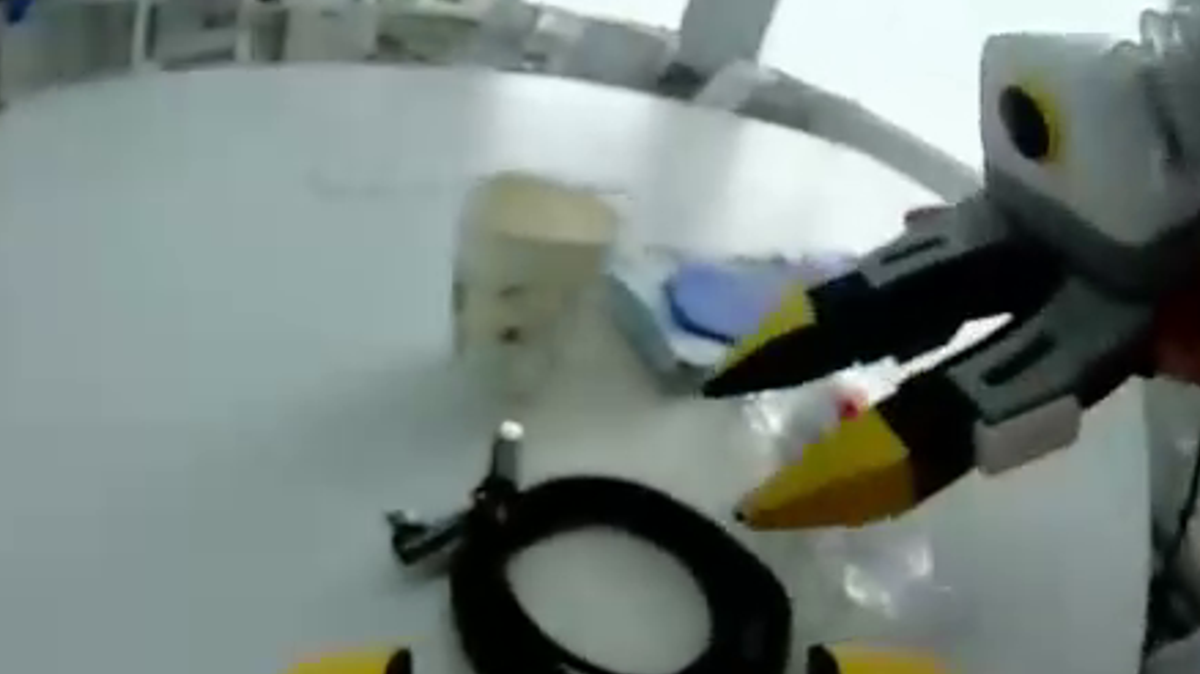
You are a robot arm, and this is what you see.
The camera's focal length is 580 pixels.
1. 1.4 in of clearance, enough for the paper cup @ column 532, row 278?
no
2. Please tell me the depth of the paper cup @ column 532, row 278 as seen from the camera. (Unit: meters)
0.204
